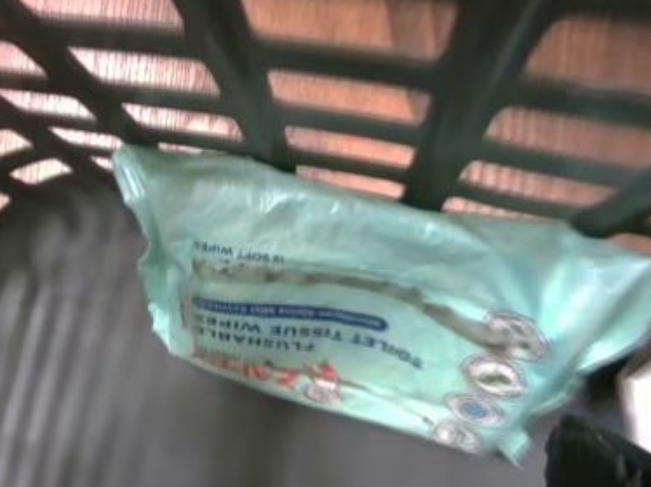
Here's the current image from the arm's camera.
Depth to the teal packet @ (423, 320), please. 5.3 in or so.
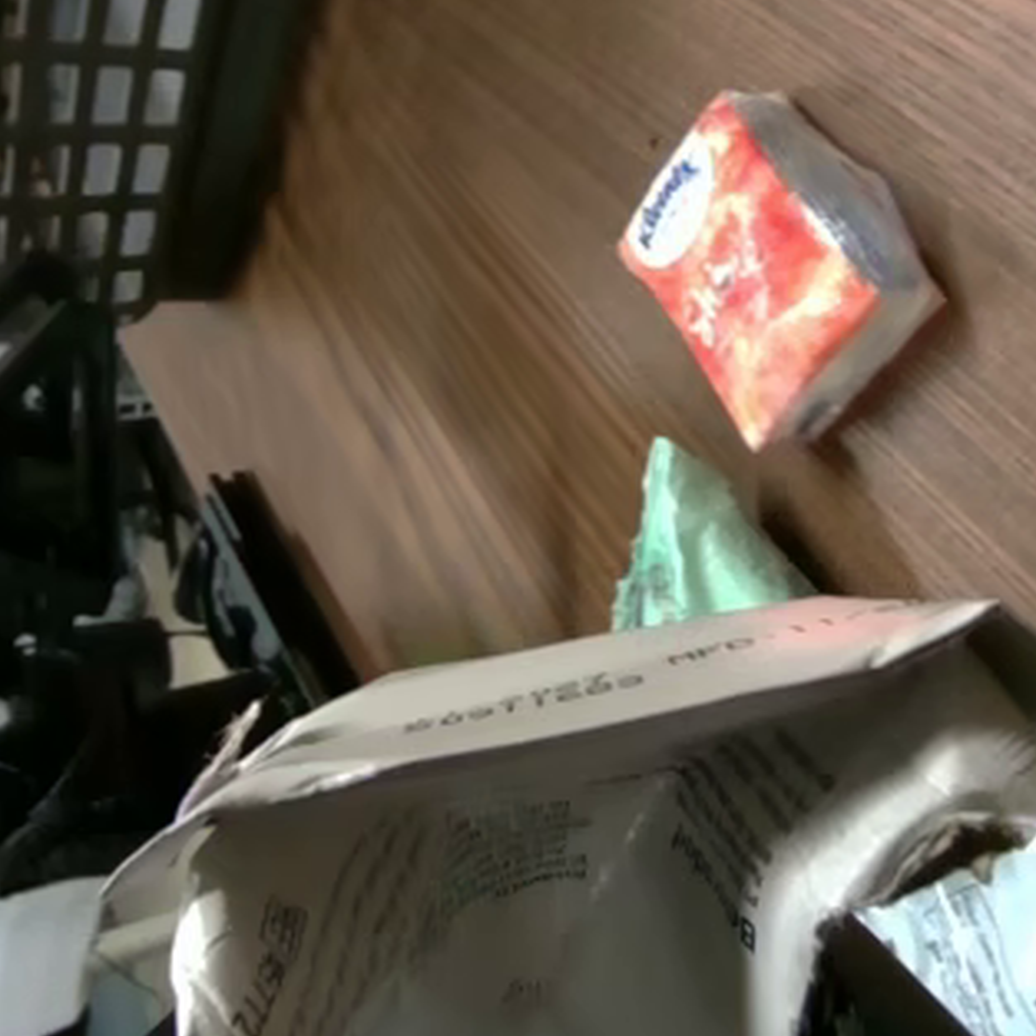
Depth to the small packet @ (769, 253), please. 9.7 in or so.
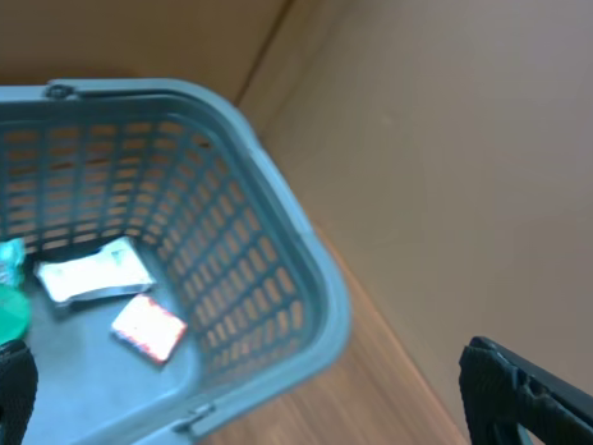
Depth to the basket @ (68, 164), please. 16.1 in or so.
